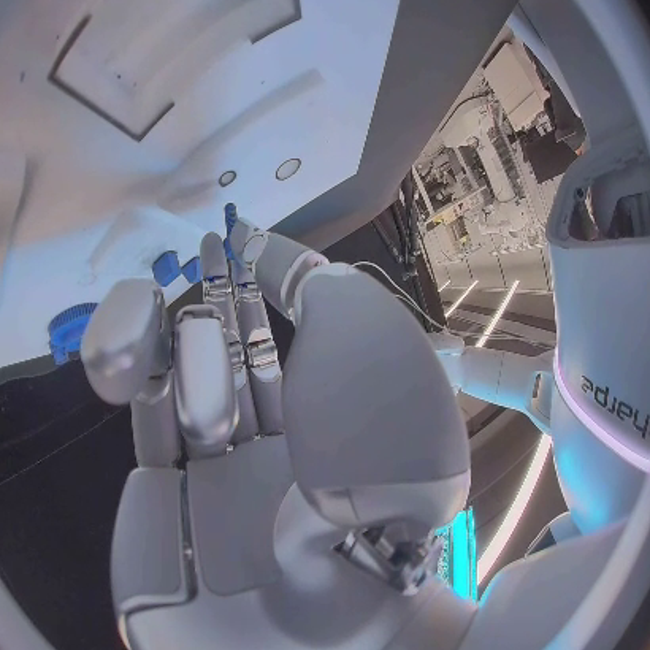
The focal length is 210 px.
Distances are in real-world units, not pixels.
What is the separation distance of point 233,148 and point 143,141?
1.99 inches

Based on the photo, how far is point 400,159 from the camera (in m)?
0.28

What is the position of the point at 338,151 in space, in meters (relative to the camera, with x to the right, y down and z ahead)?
(0.015, -0.125, 0.168)

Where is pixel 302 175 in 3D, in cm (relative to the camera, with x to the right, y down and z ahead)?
(-1.8, -10.6, 17.1)

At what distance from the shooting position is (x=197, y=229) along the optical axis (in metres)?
0.14

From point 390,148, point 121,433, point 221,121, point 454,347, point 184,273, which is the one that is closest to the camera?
point 221,121

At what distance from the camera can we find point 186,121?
0.205 ft

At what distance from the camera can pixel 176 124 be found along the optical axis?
6.1cm

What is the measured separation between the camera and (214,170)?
0.10 metres

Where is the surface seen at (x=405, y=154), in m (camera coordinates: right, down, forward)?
(0.125, -0.198, 0.267)

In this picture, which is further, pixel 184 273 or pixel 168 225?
pixel 184 273

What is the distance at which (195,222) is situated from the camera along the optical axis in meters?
0.13

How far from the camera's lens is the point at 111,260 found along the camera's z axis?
0.10 meters

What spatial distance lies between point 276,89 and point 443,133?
2.61 m

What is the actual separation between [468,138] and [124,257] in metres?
2.73

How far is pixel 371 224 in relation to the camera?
2.158ft

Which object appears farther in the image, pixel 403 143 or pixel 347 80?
pixel 403 143

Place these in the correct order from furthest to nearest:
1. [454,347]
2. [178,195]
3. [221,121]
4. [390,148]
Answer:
1. [454,347]
2. [390,148]
3. [178,195]
4. [221,121]

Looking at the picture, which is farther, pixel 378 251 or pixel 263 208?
pixel 378 251

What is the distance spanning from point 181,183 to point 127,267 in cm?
7.9

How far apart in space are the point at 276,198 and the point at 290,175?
0.106 ft

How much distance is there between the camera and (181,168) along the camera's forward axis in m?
0.09

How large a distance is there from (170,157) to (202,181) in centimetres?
2.9
